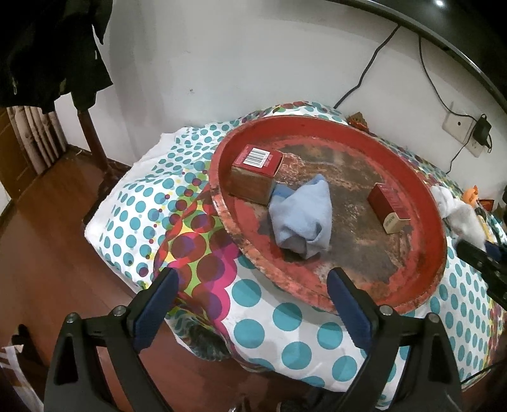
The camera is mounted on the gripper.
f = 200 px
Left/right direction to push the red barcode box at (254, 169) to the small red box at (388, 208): right.
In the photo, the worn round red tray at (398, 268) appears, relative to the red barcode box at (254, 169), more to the right.
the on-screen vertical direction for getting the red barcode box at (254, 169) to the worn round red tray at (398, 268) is down
